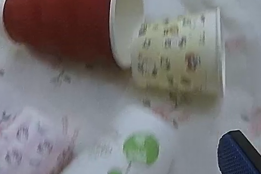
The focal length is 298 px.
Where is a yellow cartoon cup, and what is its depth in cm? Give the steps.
Position in the image: (179, 49)
Edges: (176, 16), (178, 94)
Apparent size = √((178 - 176)² + (94 - 16)²) = 78 px
Real size ≈ 6.0 cm
Distance from the camera = focal length × real size / apparent size = 298 × 6.0 / 78 = 22.9 cm
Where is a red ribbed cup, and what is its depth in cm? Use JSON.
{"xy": [67, 17], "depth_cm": 23.8}
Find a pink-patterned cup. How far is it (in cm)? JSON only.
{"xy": [24, 162], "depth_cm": 19.9}
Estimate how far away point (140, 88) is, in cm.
25.7
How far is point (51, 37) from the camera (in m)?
0.256
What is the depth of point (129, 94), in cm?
25.8
